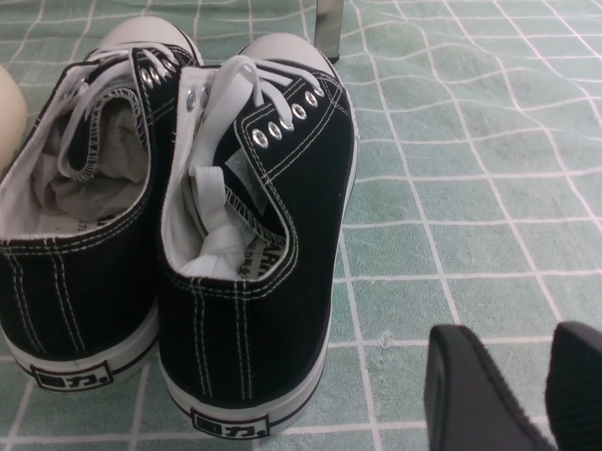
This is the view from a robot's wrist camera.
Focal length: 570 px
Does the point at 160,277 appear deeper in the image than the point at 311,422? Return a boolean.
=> False
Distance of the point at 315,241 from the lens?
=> 0.201 meters.
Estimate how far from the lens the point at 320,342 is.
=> 0.211 meters.
